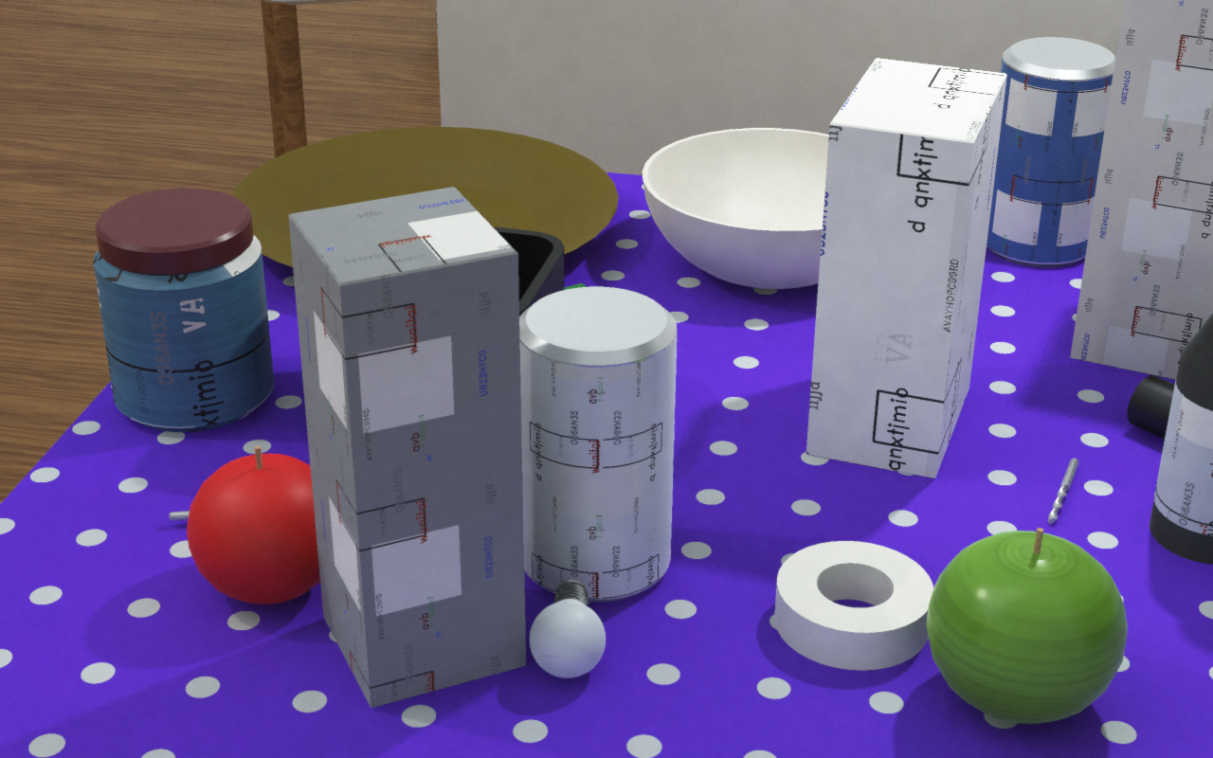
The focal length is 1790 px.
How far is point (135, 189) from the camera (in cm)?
271.1
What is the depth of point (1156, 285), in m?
0.922
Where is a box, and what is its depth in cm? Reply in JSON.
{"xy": [902, 262], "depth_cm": 80.8}
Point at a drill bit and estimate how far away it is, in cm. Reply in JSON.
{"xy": [1063, 489], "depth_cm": 84.1}
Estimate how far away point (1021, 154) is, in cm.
103.0
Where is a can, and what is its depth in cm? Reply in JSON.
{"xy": [1049, 150], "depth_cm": 102.0}
